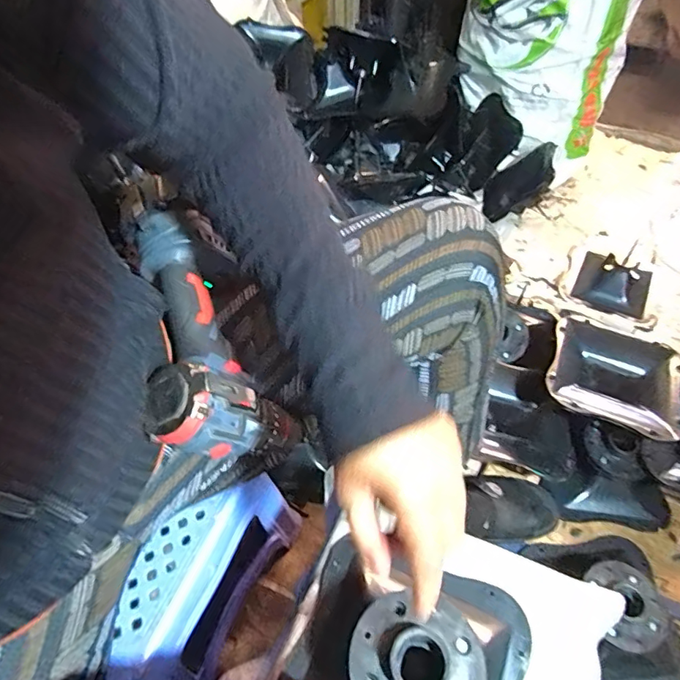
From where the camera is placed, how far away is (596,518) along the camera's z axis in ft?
2.42

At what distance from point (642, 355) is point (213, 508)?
665 mm

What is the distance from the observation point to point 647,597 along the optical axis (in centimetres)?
61.4

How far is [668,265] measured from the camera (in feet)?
3.47

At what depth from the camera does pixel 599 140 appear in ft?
4.43

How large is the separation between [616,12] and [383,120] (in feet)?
1.67

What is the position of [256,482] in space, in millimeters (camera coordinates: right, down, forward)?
(-92, 156, 550)

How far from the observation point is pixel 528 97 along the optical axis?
3.653 feet

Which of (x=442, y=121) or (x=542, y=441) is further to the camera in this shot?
(x=442, y=121)

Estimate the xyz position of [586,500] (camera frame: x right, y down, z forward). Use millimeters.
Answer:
(356, 232, 725)

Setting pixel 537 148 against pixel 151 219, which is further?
pixel 537 148

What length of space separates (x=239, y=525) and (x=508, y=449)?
0.42 m

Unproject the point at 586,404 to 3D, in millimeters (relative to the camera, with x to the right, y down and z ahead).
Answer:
(354, 92, 719)

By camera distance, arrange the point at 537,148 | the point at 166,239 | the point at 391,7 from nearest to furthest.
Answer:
1. the point at 166,239
2. the point at 537,148
3. the point at 391,7

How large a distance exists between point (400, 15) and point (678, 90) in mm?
869

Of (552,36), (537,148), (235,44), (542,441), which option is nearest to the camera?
(235,44)

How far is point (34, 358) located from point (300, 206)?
18.0cm

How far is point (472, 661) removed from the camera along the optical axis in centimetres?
36.8

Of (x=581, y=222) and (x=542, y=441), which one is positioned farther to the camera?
(x=581, y=222)

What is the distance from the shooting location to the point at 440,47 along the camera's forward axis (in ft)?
3.89

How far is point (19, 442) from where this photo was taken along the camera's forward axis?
205 mm

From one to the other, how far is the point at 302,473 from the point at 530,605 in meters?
0.40

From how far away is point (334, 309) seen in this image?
30.1 centimetres
